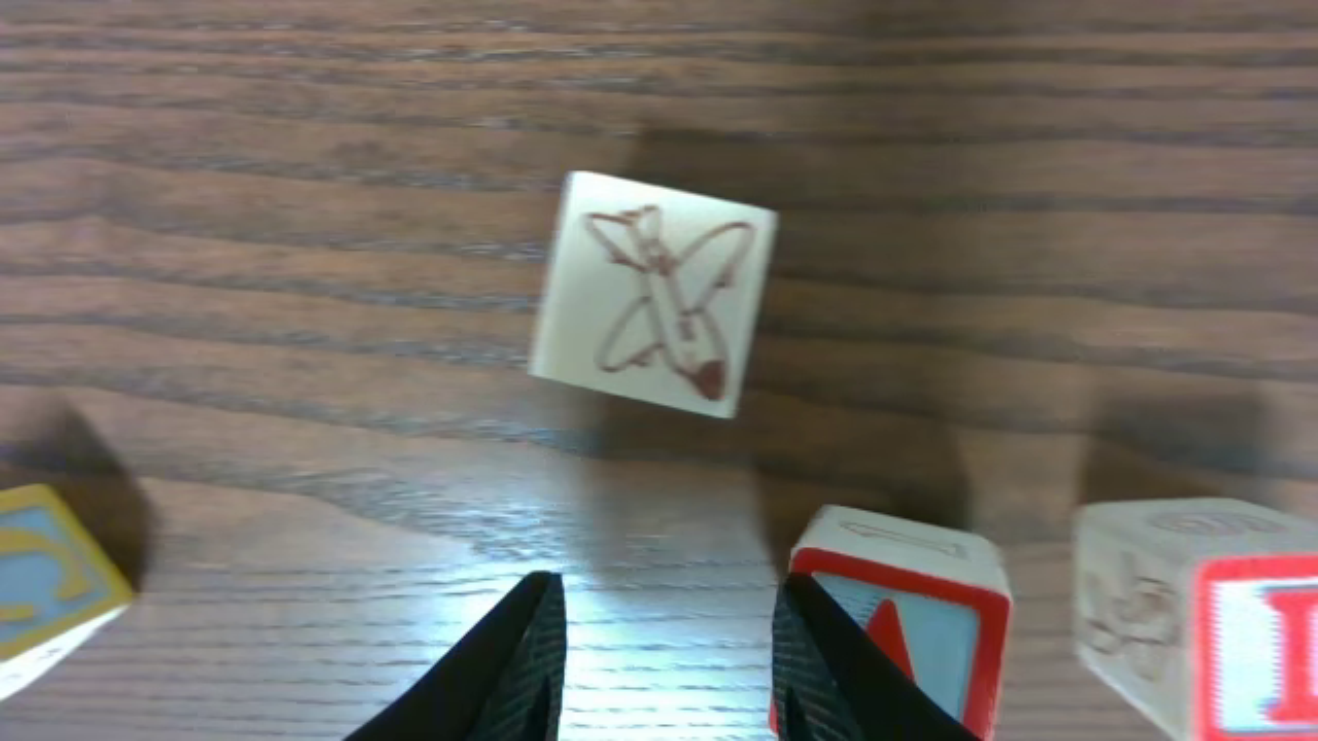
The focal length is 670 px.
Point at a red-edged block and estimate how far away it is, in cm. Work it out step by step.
Position in the image: (913, 575)
Opposite edges: (835, 506), (1001, 657)
Size in the image = sqrt((1001 - 835)^2 + (657 - 506)^2) = 224 px
Real size: about 3.5 cm
Depth = focal length * real size / size in the image = 670 * 3.5 / 224 = 10.5 cm
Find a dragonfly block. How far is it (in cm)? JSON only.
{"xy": [1197, 567], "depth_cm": 9.3}
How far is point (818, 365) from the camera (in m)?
0.123
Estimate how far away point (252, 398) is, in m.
0.128
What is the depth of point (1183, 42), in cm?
11.7
